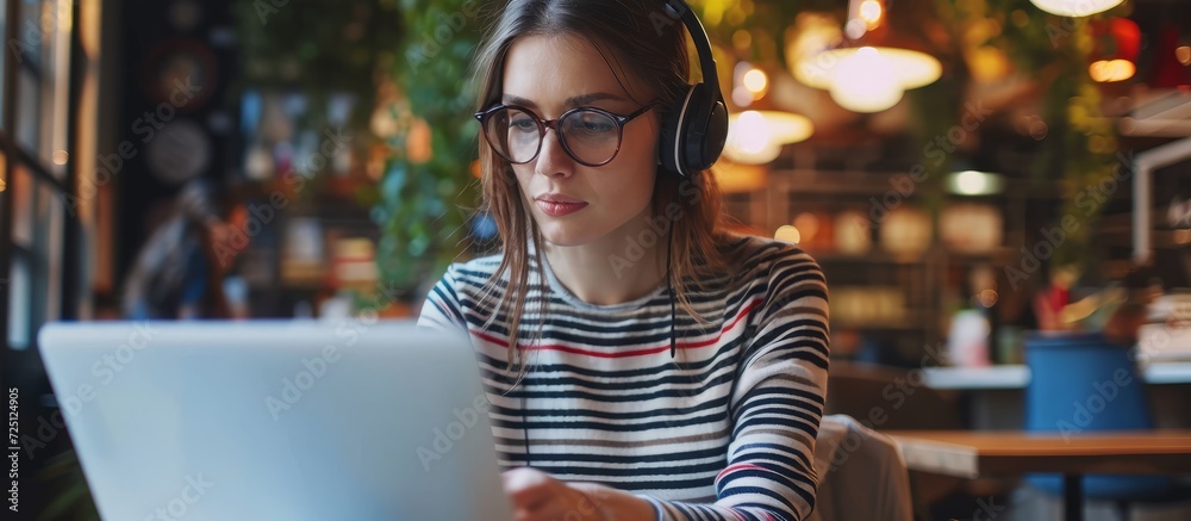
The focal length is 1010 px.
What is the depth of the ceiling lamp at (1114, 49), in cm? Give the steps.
Edge pixels: (1114, 16), (1114, 82)
Actual span ≈ 20.5 cm
Span in the image = 82 − 16 = 66 px
Distance from the camera = focal length × actual span / span in the image = 1010 × 20.5 / 66 = 313.7 cm
